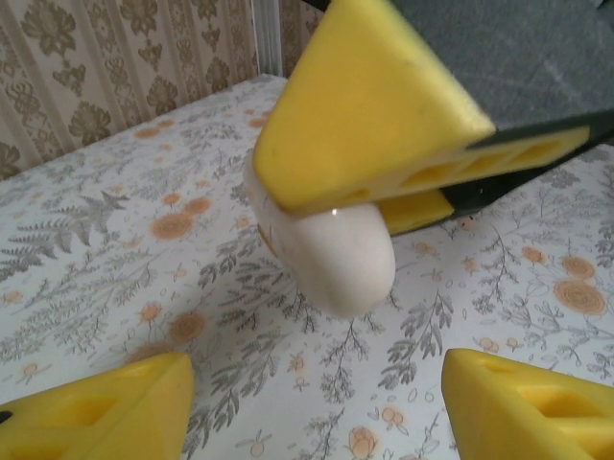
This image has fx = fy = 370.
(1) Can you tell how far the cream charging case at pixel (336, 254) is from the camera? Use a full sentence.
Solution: From where the picture was taken, the cream charging case at pixel (336, 254) is about 7.1 cm away.
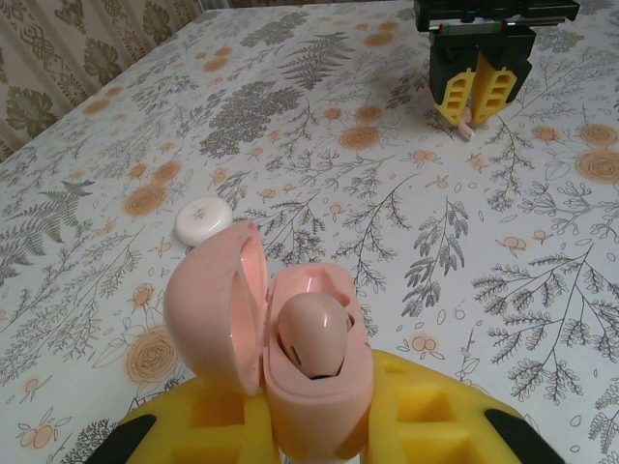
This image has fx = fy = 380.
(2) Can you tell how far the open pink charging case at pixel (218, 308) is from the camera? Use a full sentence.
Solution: From where the picture was taken, the open pink charging case at pixel (218, 308) is about 6.1 cm away.
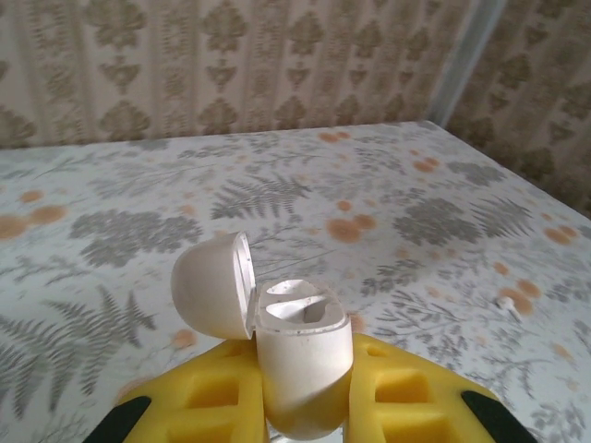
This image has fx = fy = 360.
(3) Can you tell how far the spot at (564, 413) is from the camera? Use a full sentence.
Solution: From where the picture was taken, the spot at (564, 413) is about 32.1 cm away.
